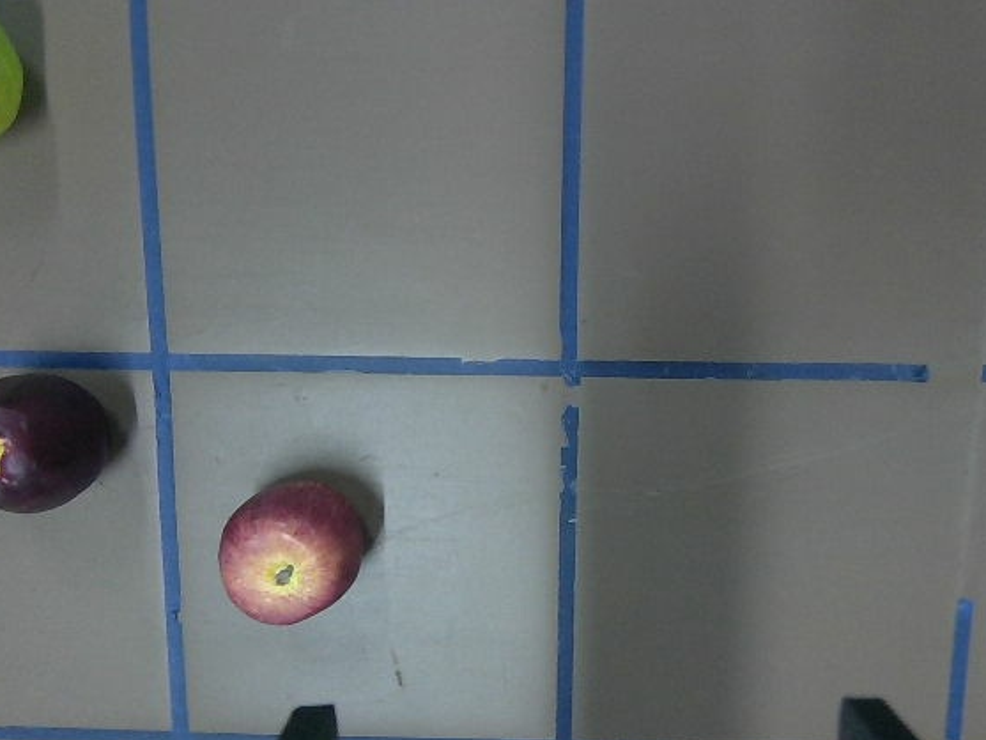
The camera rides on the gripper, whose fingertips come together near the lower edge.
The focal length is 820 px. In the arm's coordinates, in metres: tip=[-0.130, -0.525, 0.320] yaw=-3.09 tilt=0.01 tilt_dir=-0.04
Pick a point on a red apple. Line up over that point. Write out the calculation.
Red apple: at (292, 544)
Going straight down, the gripper lands at: (550, 460)
Error right in the image: about -0.139 m
Error up in the image: about -0.033 m
Image right, in the arm's axes = (cos(yaw), sin(yaw)) = (cos(-3.09), sin(-3.09)) = (-0.999, -0.052)
Image up, in the arm's axes = (-sin(yaw), cos(yaw)) = (0.052, -0.999)
Move = error right * image right + error up * image up = -0.139 * (-0.999, -0.052) + (-0.033) * (0.052, -0.999) = (0.137, 0.040) m
Goal = tip + move = (-0.130, -0.525) + (0.137, 0.040) = (0.007, -0.485) m
Length of the move = sqrt(0.137^2 + 0.040^2) = 0.143 m
Lined up already (within 0.02 m)? 0.143 >= 0.02, so no
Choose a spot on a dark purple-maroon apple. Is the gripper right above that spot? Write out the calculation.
Dark purple-maroon apple: at (29, 434)
Going straight down, the gripper lands at: (550, 460)
Error right in the image: about -0.267 m
Error up in the image: about 0.031 m
Image right, in the arm's axes = (cos(yaw), sin(yaw)) = (cos(-3.09), sin(-3.09)) = (-0.999, -0.052)
Image up, in the arm's axes = (-sin(yaw), cos(yaw)) = (0.052, -0.999)
Move = error right * image right + error up * image up = -0.267 * (-0.999, -0.052) + 0.031 * (0.052, -0.999) = (0.268, -0.017) m
Goal = tip + move = (-0.130, -0.525) + (0.268, -0.017) = (0.138, -0.542) m
Length of the move = sqrt(0.268^2 + (-0.017)^2) = 0.269 m
Lined up (within 0.02 m)? 0.269 >= 0.02, so no
